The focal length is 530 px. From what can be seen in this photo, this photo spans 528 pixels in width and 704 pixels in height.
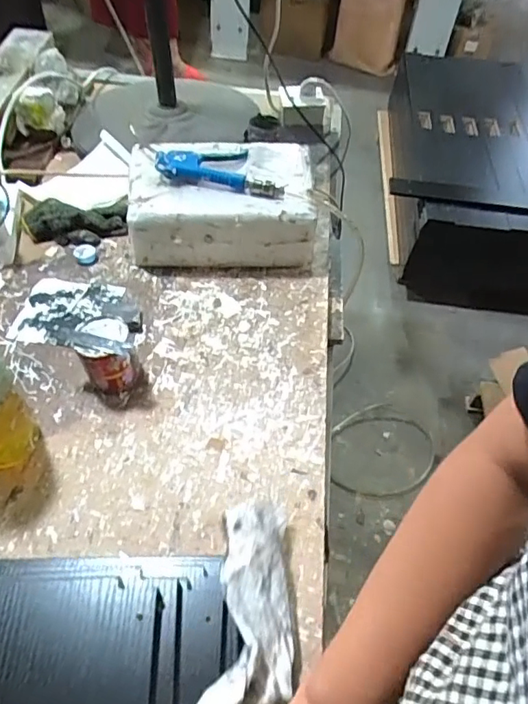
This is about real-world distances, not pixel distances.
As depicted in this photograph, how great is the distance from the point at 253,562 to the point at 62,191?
745 millimetres

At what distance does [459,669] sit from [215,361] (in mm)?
469

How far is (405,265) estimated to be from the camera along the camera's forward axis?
2063mm

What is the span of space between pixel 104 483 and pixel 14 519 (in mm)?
96

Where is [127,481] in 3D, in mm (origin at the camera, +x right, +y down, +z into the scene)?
(-152, 143, 586)

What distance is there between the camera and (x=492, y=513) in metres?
0.374

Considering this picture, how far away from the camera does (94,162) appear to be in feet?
3.355

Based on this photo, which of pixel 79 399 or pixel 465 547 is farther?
pixel 79 399

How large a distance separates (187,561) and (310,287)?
435 millimetres

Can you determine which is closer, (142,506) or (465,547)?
(465,547)

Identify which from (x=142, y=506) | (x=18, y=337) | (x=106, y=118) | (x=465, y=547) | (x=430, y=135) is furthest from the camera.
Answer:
(x=430, y=135)

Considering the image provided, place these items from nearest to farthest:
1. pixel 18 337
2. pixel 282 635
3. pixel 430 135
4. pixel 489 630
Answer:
pixel 489 630 < pixel 282 635 < pixel 18 337 < pixel 430 135

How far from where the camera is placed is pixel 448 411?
184.6cm

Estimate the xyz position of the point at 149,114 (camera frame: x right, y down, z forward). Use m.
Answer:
(-0.235, -0.484, 1.081)

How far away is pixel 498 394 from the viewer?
170.3 centimetres

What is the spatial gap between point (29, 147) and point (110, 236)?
1.113 ft

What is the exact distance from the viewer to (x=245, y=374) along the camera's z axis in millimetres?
683

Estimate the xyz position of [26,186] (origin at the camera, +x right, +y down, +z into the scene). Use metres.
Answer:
(-0.420, -0.291, 0.935)

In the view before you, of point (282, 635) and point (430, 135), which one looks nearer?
point (282, 635)

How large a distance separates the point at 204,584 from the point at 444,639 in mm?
219

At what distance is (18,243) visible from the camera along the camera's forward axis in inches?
33.90

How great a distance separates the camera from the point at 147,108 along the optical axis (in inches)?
43.71

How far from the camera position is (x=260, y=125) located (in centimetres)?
101.6
